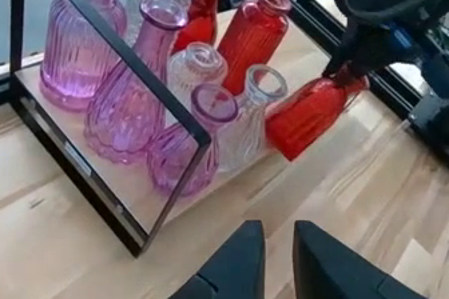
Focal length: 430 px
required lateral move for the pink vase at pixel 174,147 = Left.
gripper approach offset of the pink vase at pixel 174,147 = 22.7cm.
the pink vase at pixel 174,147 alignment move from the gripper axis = Left by 6.5cm and down by 4.8cm.
